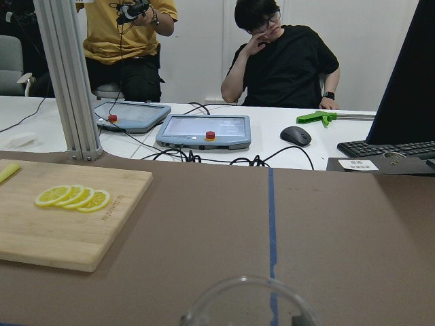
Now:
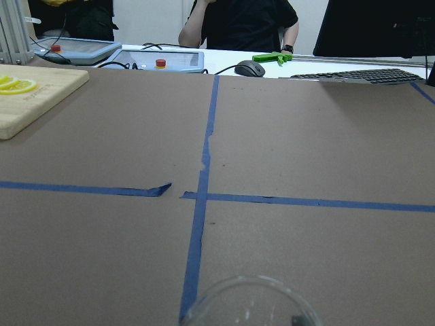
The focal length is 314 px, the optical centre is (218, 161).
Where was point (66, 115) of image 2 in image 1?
[138, 233]
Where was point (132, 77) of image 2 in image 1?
[191, 174]
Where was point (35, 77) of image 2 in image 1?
[106, 184]
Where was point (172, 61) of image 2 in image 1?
[221, 129]
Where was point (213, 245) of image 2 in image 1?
out of view
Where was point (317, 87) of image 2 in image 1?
[372, 184]
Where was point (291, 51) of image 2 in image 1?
[332, 99]
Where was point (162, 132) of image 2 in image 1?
[228, 259]
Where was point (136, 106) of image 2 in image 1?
[200, 220]
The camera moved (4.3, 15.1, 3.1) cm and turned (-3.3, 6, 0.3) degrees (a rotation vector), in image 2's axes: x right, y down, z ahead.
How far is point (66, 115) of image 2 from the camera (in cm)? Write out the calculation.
In image 1: (138, 233)
Lens distortion: small
With the camera's turn undone = (138, 233) rotated by (3.3, -6, -0.3) degrees = (103, 217)
Disparity in y = 217 − 115 = 102 px
Pixels from centre = 217 − 161 = 56 px
Depth = (focal length × move down − pixels from centre × move ahead) / disparity = (314 × 15.1 − 56 × 3.1) / 102 = (4741.4 − 173.6) / 102 = 4567.8 / 102 = 44.8 cm
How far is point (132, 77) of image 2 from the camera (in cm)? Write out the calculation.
In image 1: (191, 174)
Lens distortion: small
With the camera's turn undone = (191, 174) rotated by (3.3, -6, -0.3) degrees = (157, 156)
Disparity in y = 156 − 77 = 79 px
Pixels from centre = 156 − 161 = -5 px
Depth = (focal length × move down − pixels from centre × move ahead) / disparity = (314 × 15.1 − (-5) × 3.1) / 79 = (4741.4 − (-15.5)) / 79 = 4756.9 / 79 = 60.2 cm
